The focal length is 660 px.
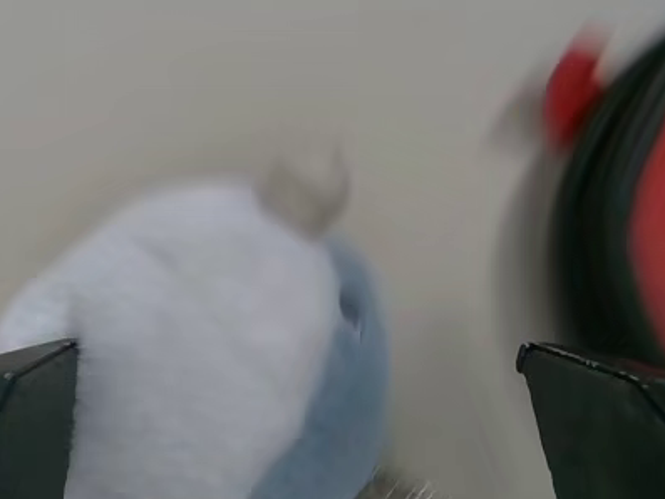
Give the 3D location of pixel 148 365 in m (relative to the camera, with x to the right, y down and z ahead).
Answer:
(-0.027, 0.017, 0.094)

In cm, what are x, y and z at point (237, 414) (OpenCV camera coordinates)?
(-1.4, 2.4, 9.5)

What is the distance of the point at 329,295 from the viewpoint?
0.101 m

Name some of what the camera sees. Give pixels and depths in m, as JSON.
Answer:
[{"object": "plush charm", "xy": [201, 456], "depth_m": 0.093}]

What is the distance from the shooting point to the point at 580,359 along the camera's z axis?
0.305ft

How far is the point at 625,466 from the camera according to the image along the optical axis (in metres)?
0.080

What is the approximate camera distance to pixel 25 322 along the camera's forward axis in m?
0.103

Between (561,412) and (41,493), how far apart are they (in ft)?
0.233

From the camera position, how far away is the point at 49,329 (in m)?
0.098

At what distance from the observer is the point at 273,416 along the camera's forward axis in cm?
10.2

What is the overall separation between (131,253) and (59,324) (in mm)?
16

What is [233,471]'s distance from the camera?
9.7 centimetres

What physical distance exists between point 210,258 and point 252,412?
0.080 ft

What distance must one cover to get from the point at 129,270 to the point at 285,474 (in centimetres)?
4.2

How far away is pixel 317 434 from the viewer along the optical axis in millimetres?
112
